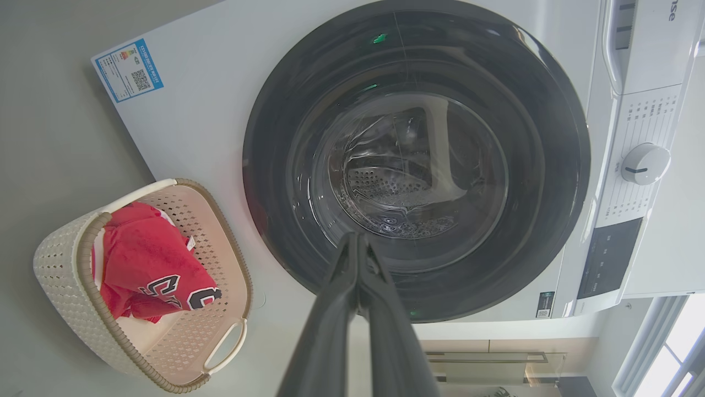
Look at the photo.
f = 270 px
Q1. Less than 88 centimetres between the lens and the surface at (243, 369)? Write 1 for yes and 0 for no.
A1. 1

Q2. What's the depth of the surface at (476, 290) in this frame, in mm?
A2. Approximately 395 millimetres.

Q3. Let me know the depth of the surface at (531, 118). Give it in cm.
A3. Roughly 30.9 centimetres from the viewpoint.

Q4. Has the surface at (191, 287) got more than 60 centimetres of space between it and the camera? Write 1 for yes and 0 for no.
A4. 0

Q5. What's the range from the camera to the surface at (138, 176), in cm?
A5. 43.7 centimetres from the camera.

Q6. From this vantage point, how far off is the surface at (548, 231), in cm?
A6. The depth is 34.6 centimetres.

